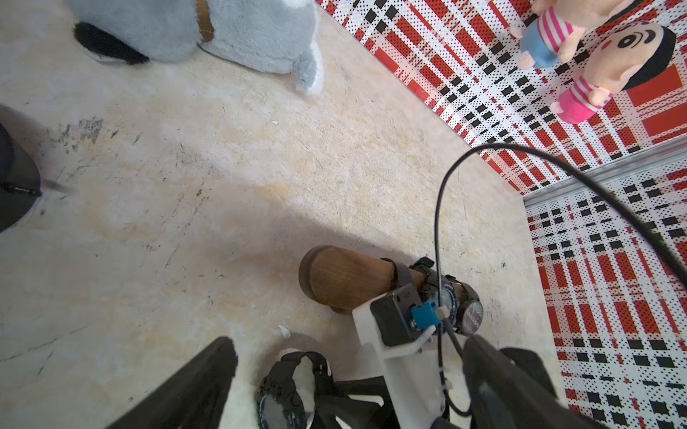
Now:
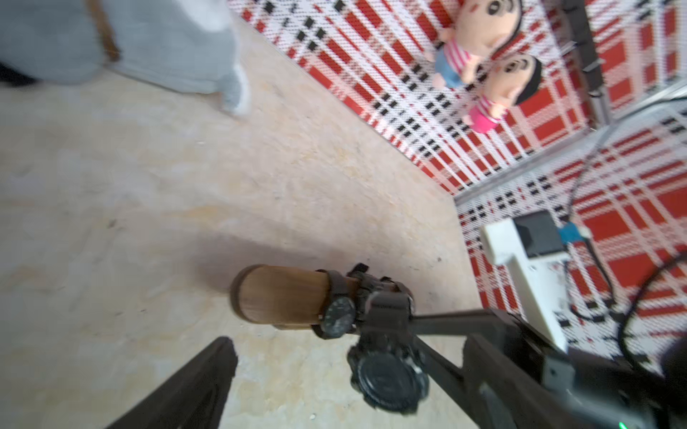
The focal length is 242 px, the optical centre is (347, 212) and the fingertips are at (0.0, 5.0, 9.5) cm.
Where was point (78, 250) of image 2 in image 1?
[173, 214]
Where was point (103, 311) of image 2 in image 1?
[189, 271]
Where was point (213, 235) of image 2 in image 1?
[282, 212]
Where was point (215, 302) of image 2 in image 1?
[282, 277]
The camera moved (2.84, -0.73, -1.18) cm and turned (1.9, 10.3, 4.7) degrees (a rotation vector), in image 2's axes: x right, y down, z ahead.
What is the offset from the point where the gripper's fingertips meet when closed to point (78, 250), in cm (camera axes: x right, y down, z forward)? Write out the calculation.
Same point in image 1: (173, 214)
Lens distortion: small
With the camera's turn undone = (173, 214) rotated by (-1.9, -10.3, -4.7) degrees = (97, 242)
Disparity in x = 97 - 78 = 19 px
Pixels from centre = 97 - 347 = -250 px
Depth = (focal length · move right - pixels from centre · move ahead) / disparity = (242 · 2.84 - (-250) · (-1.18)) / 19 = (687.28 - 295) / 19 = 392.28 / 19 = 20.6 cm
Right of the camera = (x - centre x) · depth / focal length = (78 - 347) · 20.6 / 242 = -22.9 cm
Down from the camera = (y - centre y) · depth / focal length = (250 - 212) · 20.6 / 242 = 3.2 cm
From the fingertips = (right, down, depth) - fingertips = (-22.9, 3.2, 20.6) - (0.0, 5.0, 9.5) = (-22.9, -1.8, 11.1) cm
Between the fingers? no
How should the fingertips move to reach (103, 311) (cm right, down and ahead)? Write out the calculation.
Same point in image 1: (189, 271)
Lens distortion: small
With the camera's turn undone = (189, 271) rotated by (-1.9, -10.3, -4.7) degrees = (123, 306)
Disparity in x = 123 - 103 = 20 px
Pixels from centre = 123 - 347 = -224 px
Depth = (focal length · move right - pixels from centre · move ahead) / disparity = (242 · 2.84 - (-224) · (-1.18)) / 20 = (687.28 - 264.32) / 20 = 422.96 / 20 = 21.1 cm
Right of the camera ≈ -21.4 cm
Down from the camera ≈ 8.2 cm
From the fingertips = (right, down, depth) - fingertips = (-21.4, 8.2, 21.1) - (0.0, 5.0, 9.5) = (-21.4, 3.2, 11.6) cm
Between the fingers? no
